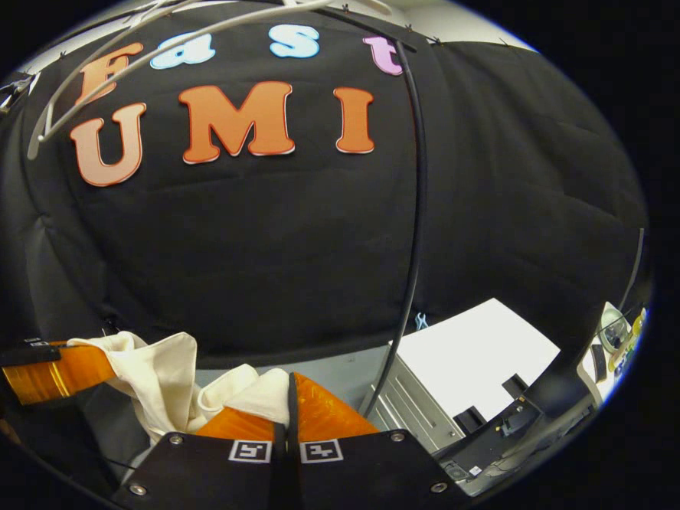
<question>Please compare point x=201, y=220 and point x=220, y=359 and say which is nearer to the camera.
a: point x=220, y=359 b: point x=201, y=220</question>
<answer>b: point x=201, y=220</answer>
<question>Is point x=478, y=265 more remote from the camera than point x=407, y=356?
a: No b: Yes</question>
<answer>b: Yes</answer>
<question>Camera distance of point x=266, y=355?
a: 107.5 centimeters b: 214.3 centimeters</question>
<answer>a: 107.5 centimeters</answer>
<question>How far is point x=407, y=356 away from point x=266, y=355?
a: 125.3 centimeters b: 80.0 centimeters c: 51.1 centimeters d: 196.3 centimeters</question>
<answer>b: 80.0 centimeters</answer>
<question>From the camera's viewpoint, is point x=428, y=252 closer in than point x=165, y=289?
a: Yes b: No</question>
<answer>b: No</answer>
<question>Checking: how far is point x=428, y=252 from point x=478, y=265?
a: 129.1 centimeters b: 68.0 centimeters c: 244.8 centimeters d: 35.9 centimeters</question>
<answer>d: 35.9 centimeters</answer>
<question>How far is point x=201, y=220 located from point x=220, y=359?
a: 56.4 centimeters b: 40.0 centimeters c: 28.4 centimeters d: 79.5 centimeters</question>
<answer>d: 79.5 centimeters</answer>
